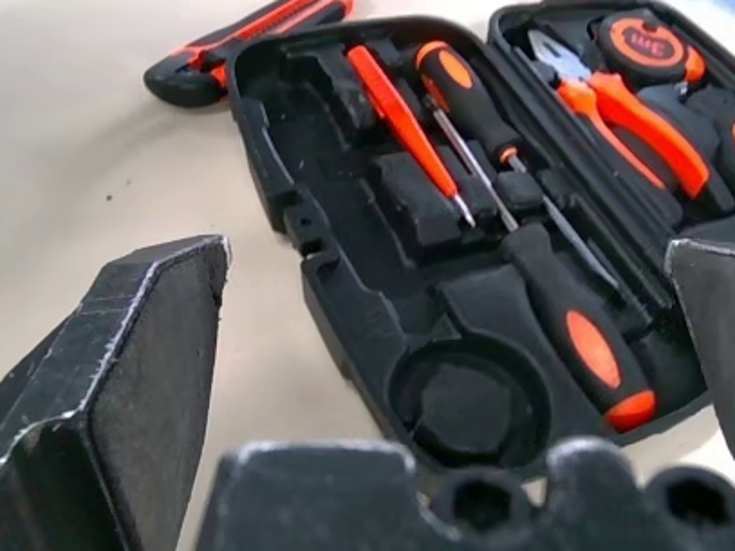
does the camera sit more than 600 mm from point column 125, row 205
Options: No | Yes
No
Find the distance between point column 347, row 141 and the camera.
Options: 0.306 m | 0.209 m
0.306 m
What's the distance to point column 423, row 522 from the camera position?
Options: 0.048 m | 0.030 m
0.048 m
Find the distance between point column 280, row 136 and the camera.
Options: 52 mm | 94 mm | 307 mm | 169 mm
307 mm
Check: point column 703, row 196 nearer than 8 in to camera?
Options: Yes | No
No
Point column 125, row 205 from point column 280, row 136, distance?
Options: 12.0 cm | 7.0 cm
7.0 cm
